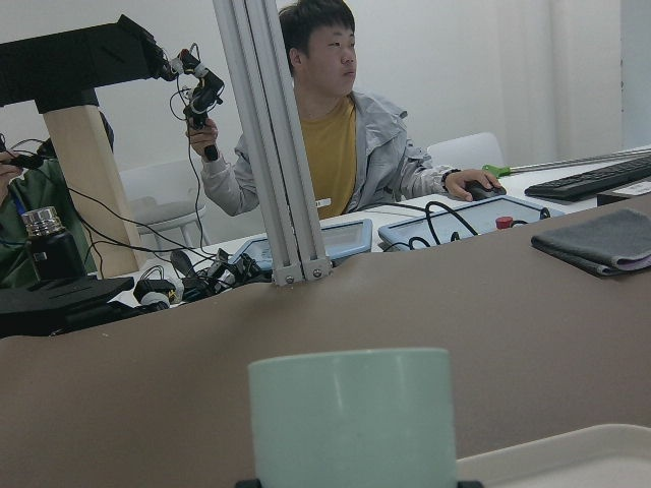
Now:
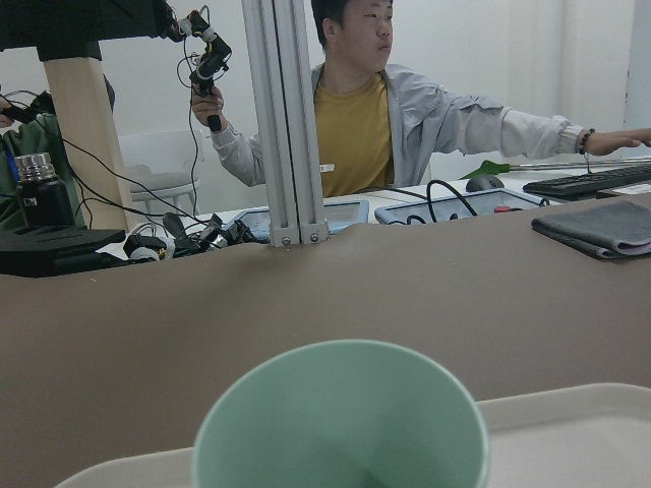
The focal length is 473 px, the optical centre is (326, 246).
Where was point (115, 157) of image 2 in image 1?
[119, 199]
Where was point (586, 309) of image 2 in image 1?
[588, 335]
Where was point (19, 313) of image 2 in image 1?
[37, 378]
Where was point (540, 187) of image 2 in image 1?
[542, 190]
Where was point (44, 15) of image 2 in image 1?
[39, 69]
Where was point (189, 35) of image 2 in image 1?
[181, 73]
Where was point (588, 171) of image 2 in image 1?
[589, 168]
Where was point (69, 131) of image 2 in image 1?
[73, 180]
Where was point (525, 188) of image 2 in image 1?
[527, 192]
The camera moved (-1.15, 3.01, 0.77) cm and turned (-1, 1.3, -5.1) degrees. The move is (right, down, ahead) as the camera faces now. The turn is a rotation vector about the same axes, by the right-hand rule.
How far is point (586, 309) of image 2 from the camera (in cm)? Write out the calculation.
Match in image 1: (588, 335)
Lens distortion: small
Corrected for the turn = (588, 335) rotated by (1, -1.3, 5.1) degrees = (565, 348)
Shift in y = 348 - 309 = 39 px
Pixels from centre = 348 - 246 = 102 px
Depth = (focal length * move down - pixels from centre * move ahead) / shift = (473 * 3.01 - 102 * 0.77) / 39 = (1423.73 - 78.54) / 39 = 1345.19 / 39 = 34.5 cm
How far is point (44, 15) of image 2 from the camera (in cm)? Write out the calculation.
Match in image 1: (39, 69)
Lens distortion: small
Corrected for the turn = (39, 69) rotated by (1, -1.3, 5.1) degrees = (40, 31)
Shift in y = 31 - 15 = 16 px
Pixels from centre = 31 - 246 = -215 px
Depth = (focal length * move down - pixels from centre * move ahead) / shift = (473 * 3.01 - (-215) * 0.77) / 16 = (1423.73 - (-165.55)) / 16 = 1589.28 / 16 = 99.3 cm
